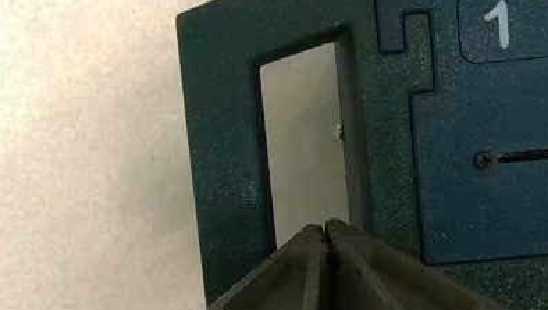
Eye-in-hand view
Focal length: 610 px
> Which is farther away in this picture, the spot at x=530, y=257 or the spot at x=301, y=207?
The spot at x=301, y=207
> Which is the closer of the two, the spot at x=540, y=177 or the spot at x=320, y=170?
The spot at x=540, y=177
> what is distance of the spot at x=534, y=35 to the camera
Approx. 108mm
